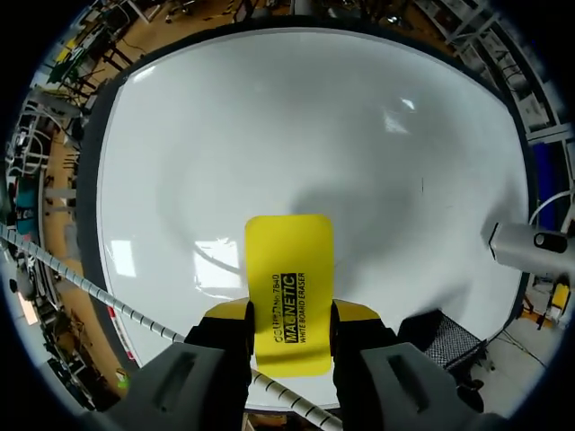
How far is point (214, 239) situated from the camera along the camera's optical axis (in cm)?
17.8

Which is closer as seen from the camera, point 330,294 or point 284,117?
point 330,294

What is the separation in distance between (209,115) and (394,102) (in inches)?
8.41

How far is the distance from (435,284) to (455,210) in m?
0.10

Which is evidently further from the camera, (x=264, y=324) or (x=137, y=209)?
(x=137, y=209)

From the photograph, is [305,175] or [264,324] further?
[305,175]

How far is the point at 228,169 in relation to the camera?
175 mm

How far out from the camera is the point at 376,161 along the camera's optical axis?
0.567 feet

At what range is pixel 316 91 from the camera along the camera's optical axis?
170 mm

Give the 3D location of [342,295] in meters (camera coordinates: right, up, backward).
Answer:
(0.052, -0.078, -0.179)

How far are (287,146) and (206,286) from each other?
0.17m

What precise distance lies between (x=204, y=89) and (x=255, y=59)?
0.237 ft

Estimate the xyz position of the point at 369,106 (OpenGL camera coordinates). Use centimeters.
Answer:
(8.6, 12.5, -17.0)

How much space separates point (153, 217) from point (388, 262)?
0.877 feet

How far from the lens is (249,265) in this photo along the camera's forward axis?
9.4 centimetres

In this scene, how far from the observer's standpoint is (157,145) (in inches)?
6.83

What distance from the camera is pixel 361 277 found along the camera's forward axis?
0.585 feet

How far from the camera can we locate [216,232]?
0.18m

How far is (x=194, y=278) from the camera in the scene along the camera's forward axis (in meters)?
0.18

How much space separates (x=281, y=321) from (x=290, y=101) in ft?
0.64

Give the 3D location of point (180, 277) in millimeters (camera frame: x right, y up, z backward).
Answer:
(-127, -66, -181)
